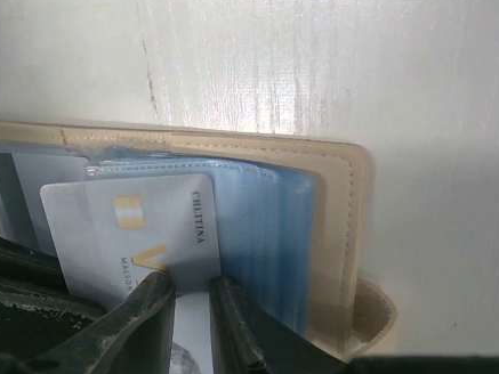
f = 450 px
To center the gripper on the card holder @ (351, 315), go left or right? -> right
